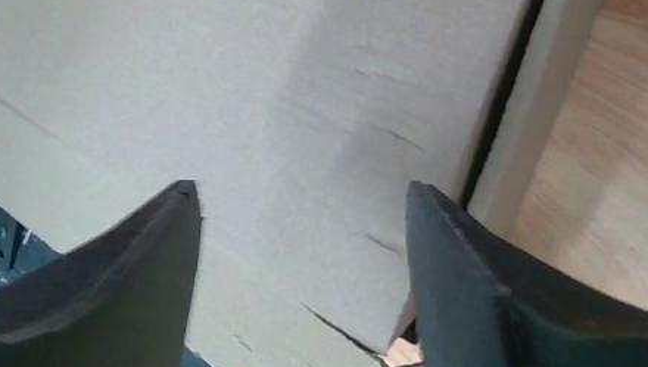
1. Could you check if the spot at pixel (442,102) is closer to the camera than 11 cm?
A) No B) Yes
A
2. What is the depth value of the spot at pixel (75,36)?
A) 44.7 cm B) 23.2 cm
B
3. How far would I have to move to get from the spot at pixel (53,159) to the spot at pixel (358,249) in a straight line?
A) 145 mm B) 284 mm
A
